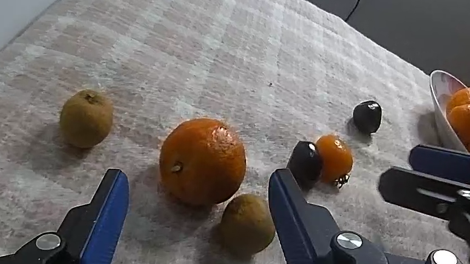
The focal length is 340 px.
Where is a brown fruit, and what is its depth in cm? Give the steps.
Pixel: (88, 114)
Endpoints: (60, 110), (111, 127)
Size in pixels = √((111 − 60)² + (127 − 110)²) = 54 px
Actual size ≈ 2.4 cm
Depth = focal length × actual size / size in pixels = 340 × 2.4 / 54 = 15.1 cm
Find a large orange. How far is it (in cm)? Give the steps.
Pixel: (204, 154)
Endpoints: (202, 118), (202, 205)
Size in pixels = 205 − 118 = 87 px
Actual size ≈ 3.8 cm
Depth = focal length × actual size / size in pixels = 340 × 3.8 / 87 = 14.9 cm
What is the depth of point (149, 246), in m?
0.129
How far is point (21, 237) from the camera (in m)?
0.111
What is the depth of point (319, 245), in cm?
7.5
